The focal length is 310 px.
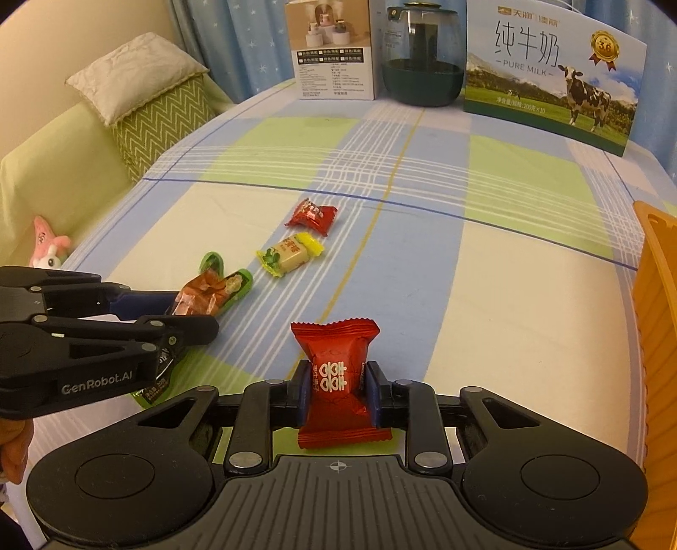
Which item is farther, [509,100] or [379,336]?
[509,100]

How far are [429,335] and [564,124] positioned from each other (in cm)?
40.7

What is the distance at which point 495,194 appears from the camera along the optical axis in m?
0.258

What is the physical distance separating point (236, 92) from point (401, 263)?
1.321 m

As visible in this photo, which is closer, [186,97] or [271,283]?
[271,283]

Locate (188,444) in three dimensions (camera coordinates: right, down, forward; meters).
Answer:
(-0.033, 0.033, 0.059)

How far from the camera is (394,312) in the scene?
19.7 cm

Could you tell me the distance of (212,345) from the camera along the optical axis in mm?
197

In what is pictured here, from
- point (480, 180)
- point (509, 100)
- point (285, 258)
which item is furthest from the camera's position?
point (509, 100)

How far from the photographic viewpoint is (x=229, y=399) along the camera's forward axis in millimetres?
89

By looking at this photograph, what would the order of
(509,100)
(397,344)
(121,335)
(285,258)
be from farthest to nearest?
1. (509,100)
2. (285,258)
3. (397,344)
4. (121,335)

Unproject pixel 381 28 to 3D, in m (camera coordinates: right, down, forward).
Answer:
(0.066, -0.387, 0.343)

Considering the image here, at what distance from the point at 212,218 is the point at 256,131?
0.198 metres

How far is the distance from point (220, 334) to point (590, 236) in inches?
12.36

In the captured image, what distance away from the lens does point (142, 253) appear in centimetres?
26.8

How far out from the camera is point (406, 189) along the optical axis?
0.890 ft

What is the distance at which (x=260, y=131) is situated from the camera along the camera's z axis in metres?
0.396

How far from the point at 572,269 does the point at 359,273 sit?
0.168 meters

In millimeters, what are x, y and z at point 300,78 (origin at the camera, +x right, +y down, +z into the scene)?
(-60, -355, 439)

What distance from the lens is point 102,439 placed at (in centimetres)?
5.2

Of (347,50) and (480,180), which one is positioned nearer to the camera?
(480,180)

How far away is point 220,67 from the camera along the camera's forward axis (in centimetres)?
103.6

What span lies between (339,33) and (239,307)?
0.428 metres
